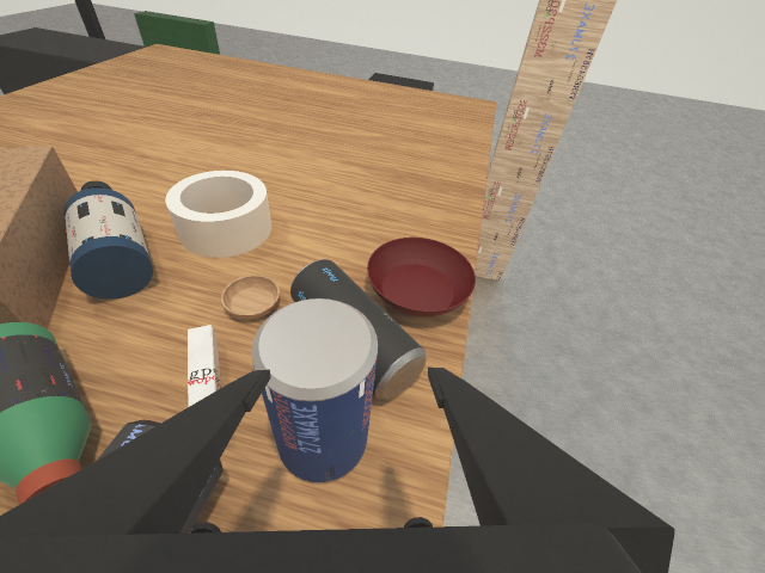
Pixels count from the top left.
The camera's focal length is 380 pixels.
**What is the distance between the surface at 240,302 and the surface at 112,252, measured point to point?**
11.4 centimeters

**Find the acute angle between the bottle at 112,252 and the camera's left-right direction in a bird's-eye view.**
58°

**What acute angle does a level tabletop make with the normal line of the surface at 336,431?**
0°

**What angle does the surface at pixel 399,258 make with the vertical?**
40°

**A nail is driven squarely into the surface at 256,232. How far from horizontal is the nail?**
0°

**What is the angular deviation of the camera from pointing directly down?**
45°

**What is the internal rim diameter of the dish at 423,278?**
10.7 centimeters

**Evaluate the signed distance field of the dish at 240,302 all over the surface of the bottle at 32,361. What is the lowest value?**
11.9 centimeters

